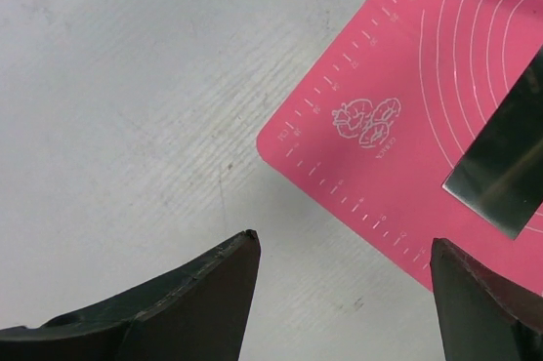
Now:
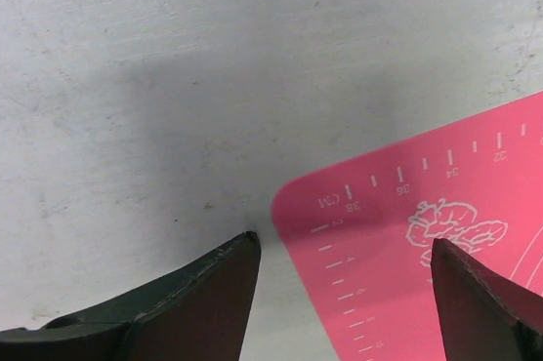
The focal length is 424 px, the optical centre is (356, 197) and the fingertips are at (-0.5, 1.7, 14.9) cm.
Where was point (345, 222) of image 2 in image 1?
[300, 143]
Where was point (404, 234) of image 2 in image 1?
[338, 134]
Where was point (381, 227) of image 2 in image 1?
[322, 136]
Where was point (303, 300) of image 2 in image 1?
[311, 203]
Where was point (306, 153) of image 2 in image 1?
[256, 116]
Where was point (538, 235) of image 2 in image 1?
[424, 95]
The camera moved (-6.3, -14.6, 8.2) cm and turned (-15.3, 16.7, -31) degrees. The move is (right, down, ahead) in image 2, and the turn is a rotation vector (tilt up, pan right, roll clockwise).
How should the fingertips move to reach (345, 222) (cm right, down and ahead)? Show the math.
Match in image 1: (300, 143)
Lens distortion: small
Without the rotation = (300, 143) rotated by (15.3, -16.7, 31) degrees = (237, -45)
Disparity in y = -45 − 222 = -267 px
Pixels from centre = -45 − 197 = -242 px
Depth = (focal length × move down − pixels from centre × move ahead) ÷ disparity = (424 × (-14.6) − (-242) × 8.2) ÷ (-267) = (-6190.4 − (-1984.4)) ÷ (-267) = -4206 ÷ (-267) = 15.8 cm
Right of the camera = (x − centre x) × depth ÷ focal length = (345 − 356) × 15.8 ÷ 424 = -0.4 cm
Down from the camera = (y − centre y) × depth ÷ focal length = (222 − 197) × 15.8 ÷ 424 = 0.9 cm
Offset = (right, down, depth) − fingertips = (-0.4, 0.9, 15.8) − (-0.5, 1.7, 14.9) = (0.1, -0.8, 0.9) cm
Between the fingers? maybe
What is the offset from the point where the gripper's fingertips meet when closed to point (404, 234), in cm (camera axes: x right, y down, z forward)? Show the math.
Match in image 1: (338, 134)
Lens distortion: small
Without the rotation = (338, 134) rotated by (15.3, -16.7, 31) degrees = (282, -26)
Disparity in y = -26 − 234 = -260 px
Pixels from centre = -26 − 197 = -223 px
Depth = (focal length × move down − pixels from centre × move ahead) ÷ disparity = (424 × (-14.6) − (-223) × 8.2) ÷ (-260) = (-6190.4 − (-1828.6)) ÷ (-260) = -4361.8 ÷ (-260) = 16.8 cm
Right of the camera = (x − centre x) × depth ÷ focal length = (404 − 356) × 16.8 ÷ 424 = 1.9 cm
Down from the camera = (y − centre y) × depth ÷ focal length = (234 − 197) × 16.8 ÷ 424 = 1.5 cm
Offset = (right, down, depth) − fingertips = (1.9, 1.5, 16.8) − (-0.5, 1.7, 14.9) = (2.4, -0.2, 1.9) cm
Between the fingers? maybe
